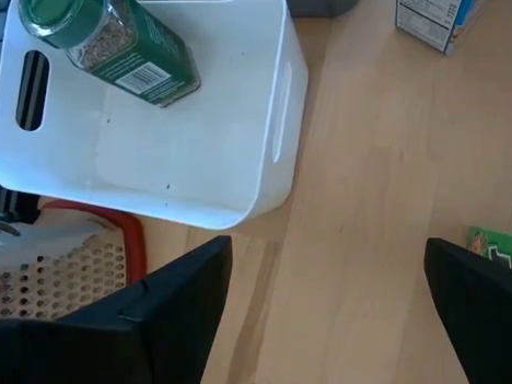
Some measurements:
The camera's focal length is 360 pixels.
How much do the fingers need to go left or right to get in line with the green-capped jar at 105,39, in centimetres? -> That's 11.7 centimetres to the left.
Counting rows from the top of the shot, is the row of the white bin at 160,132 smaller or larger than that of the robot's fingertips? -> The row number is smaller for the white bin at 160,132.
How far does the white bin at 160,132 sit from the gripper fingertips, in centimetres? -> Something like 22.5 centimetres.
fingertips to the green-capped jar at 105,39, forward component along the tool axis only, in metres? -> 0.118 metres or so.
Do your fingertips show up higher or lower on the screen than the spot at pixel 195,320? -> In the photo, the fingertips appear higher than the spot at pixel 195,320.
